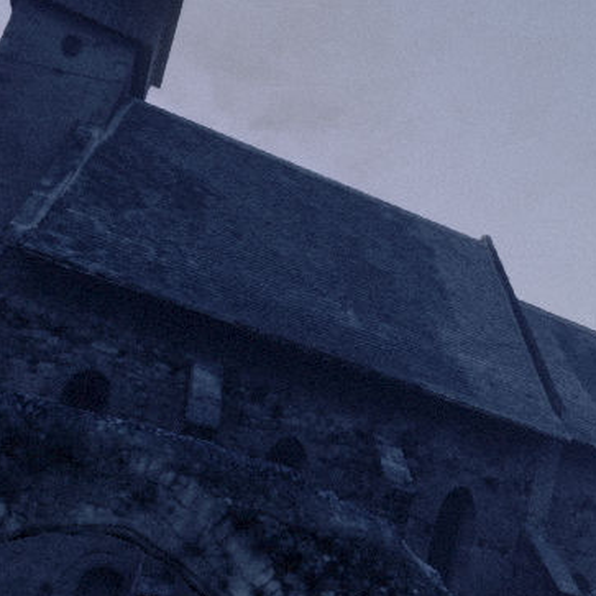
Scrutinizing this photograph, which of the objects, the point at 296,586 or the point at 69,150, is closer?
the point at 296,586

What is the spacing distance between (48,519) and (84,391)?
4.72 meters

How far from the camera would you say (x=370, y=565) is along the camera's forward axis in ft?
21.3

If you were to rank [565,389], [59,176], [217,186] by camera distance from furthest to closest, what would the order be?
[565,389]
[217,186]
[59,176]

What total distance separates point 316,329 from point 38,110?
8.65 m

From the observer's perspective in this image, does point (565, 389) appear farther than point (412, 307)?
Yes

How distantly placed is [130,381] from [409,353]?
655 centimetres

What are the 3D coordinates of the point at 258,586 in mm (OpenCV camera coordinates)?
(-481, 3423, 6027)

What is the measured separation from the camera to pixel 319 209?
51.2 feet

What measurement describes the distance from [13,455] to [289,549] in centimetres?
341

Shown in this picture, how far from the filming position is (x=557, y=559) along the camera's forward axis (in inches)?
487

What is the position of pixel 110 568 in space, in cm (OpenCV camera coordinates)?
(-357, 517, 934)

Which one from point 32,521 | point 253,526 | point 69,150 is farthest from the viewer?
point 69,150

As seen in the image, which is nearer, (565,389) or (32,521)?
(32,521)

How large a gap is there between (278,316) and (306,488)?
544 cm

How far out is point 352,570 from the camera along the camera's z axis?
6.40m

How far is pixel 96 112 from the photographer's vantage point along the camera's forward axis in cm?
1301

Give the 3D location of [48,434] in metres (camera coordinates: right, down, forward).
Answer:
(-2.86, 1.56, 5.60)

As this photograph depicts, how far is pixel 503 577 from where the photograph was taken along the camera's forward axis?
12.5 meters

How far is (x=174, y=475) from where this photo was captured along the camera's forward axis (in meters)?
5.96

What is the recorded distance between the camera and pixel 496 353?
14610mm

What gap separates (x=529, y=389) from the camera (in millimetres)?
14150

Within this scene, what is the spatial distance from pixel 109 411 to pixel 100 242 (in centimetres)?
347
